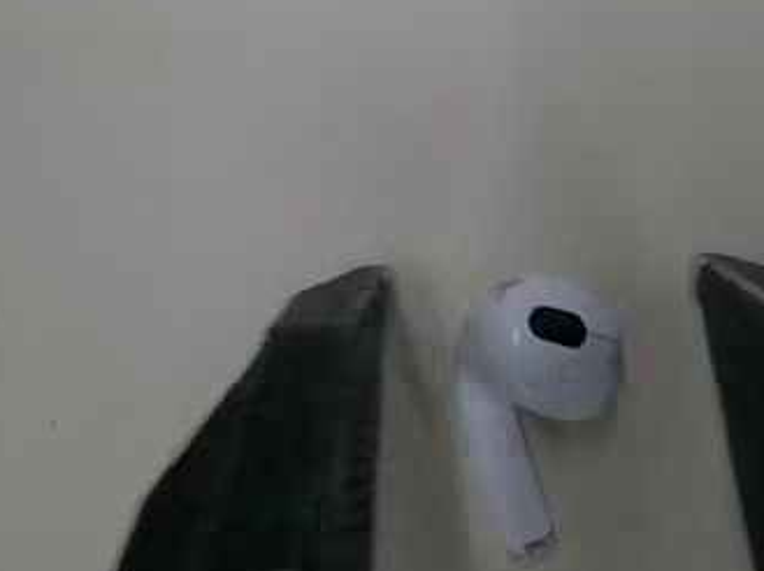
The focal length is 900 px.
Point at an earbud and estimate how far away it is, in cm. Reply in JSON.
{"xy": [544, 347], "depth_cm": 9.5}
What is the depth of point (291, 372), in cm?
7.4
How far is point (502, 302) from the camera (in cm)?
9.7
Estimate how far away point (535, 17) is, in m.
0.101
